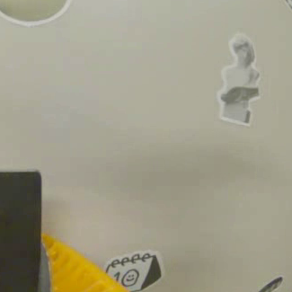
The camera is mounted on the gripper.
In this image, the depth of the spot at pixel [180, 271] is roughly 20.9 cm.
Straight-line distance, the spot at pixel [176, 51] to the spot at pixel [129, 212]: 12.2 cm.
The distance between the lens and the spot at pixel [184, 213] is 20.3 cm.
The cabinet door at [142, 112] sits 18.4 cm from the camera.
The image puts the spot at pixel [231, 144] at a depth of 20.9 cm.
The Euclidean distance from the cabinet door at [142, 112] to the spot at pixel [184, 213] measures 8.4 cm.
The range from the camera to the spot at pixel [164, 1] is 18.3 cm.
